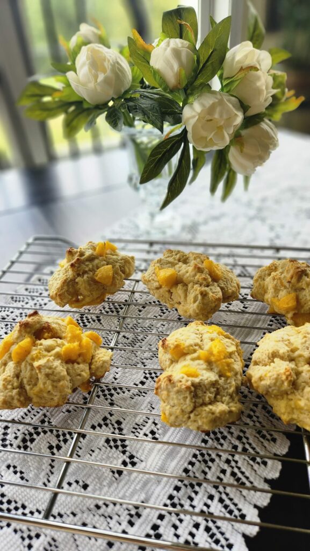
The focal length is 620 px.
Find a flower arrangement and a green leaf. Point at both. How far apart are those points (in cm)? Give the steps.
Flower arrangement: pixel (175, 96), depth ≈ 65.1 cm
Green leaf: pixel (179, 175), depth ≈ 68.0 cm
Difference across the image ≈ 7.7 cm
Depth difference = 68.0 - 65.1 = 2.9 cm
Distance = √(difference across the image² + depth difference²) = √(7.7² + 2.9²) = 8.2 cm
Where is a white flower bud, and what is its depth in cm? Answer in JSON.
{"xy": [212, 120], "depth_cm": 62.6}
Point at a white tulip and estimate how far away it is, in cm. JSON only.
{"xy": [100, 73], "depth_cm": 64.9}
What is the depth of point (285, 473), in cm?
54.7
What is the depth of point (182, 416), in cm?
53.8
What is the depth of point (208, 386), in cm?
54.5
